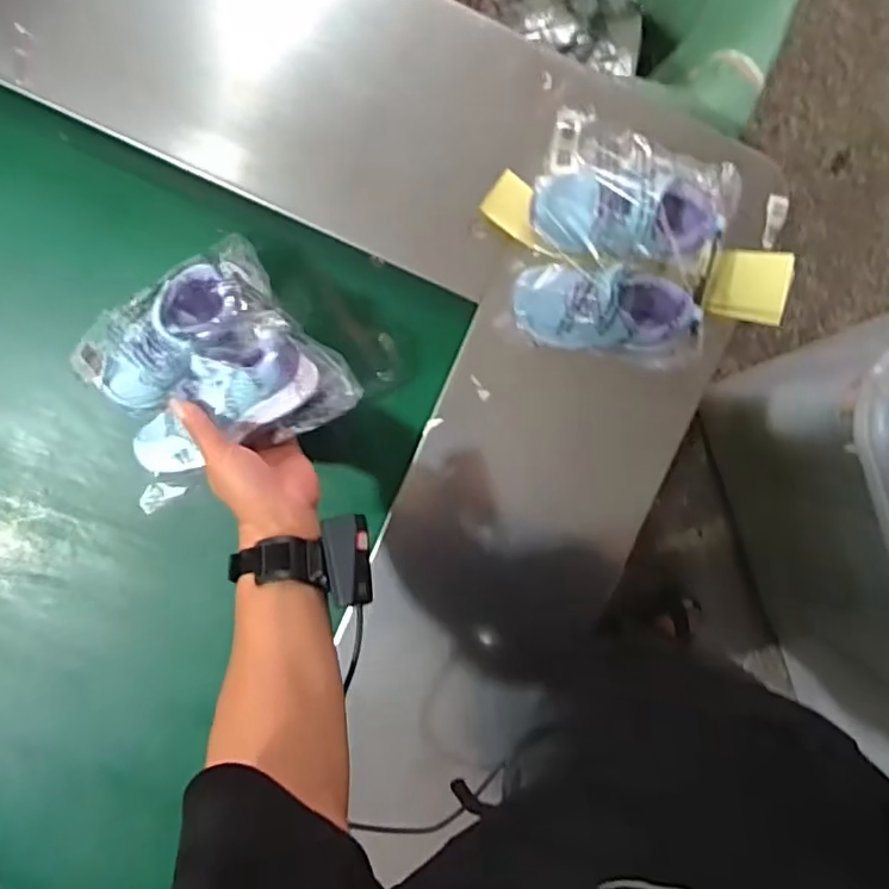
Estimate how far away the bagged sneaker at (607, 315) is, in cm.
64.4
